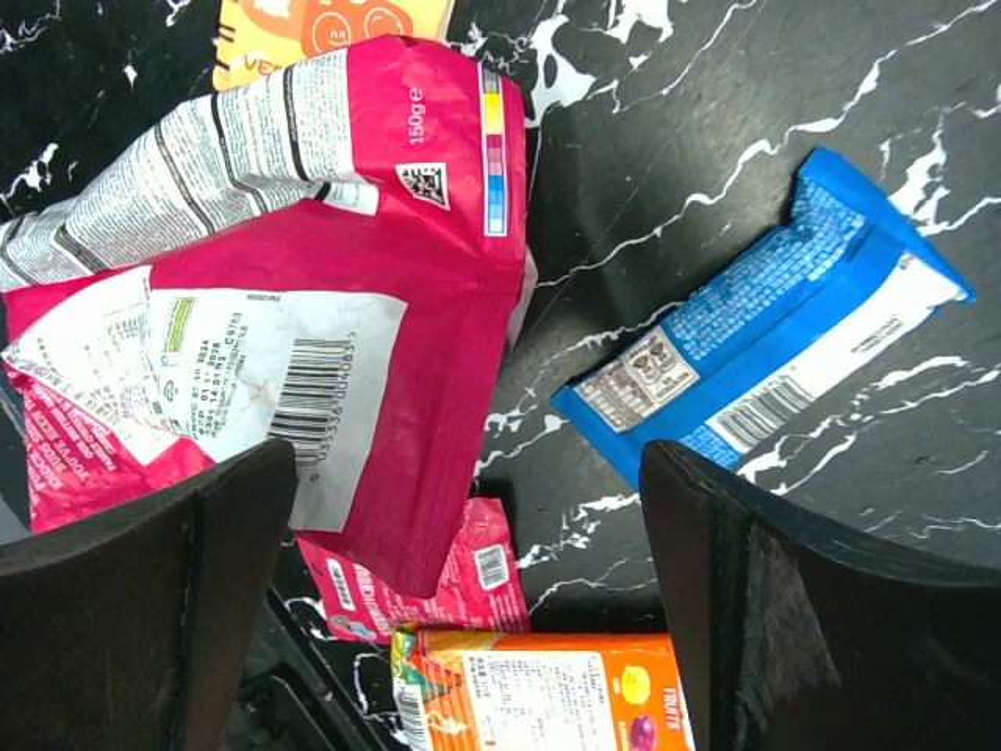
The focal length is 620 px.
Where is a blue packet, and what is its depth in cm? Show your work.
Location: (767, 335)
Endpoints: (624, 477), (903, 215)
Size in the image = √((903 − 624)² + (477 − 215)²) = 383 px
Physical size ≈ 12.7 cm
Depth = focal length × physical size / size in the image = 620 × 12.7 / 383 = 20.6 cm
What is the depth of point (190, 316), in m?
0.176
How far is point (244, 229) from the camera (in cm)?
19.3
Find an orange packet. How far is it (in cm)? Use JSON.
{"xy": [540, 695], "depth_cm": 25.7}
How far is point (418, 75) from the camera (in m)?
0.175
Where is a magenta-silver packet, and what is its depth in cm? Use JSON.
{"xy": [377, 299], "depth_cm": 16.7}
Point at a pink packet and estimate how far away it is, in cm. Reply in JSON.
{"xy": [424, 587], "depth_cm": 13.3}
